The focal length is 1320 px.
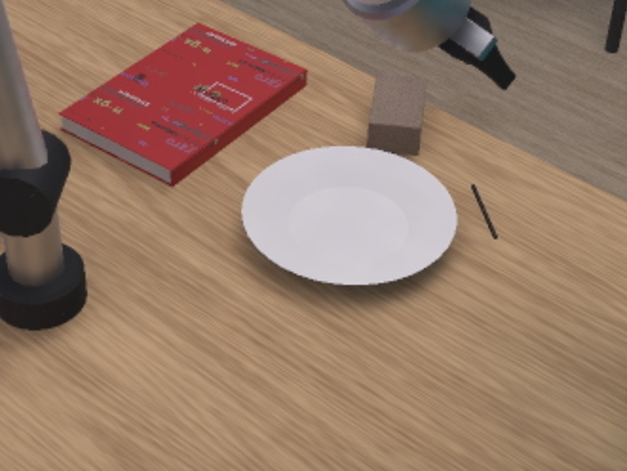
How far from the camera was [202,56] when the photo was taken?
1.249 metres

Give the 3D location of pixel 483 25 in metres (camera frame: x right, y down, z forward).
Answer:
(0.096, -0.119, 0.744)

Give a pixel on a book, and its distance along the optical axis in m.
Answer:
[183,103], 1.189 m

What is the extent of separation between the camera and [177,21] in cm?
132.7

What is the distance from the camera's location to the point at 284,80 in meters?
1.222

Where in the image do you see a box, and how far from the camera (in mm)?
(398, 114), 1164 mm

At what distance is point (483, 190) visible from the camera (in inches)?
44.78

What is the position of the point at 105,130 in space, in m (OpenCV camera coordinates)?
(-0.184, -0.093, 1.155)

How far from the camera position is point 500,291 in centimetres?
104.3

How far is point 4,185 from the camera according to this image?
35.60 inches

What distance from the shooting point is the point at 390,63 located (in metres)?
2.668

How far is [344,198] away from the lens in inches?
43.98
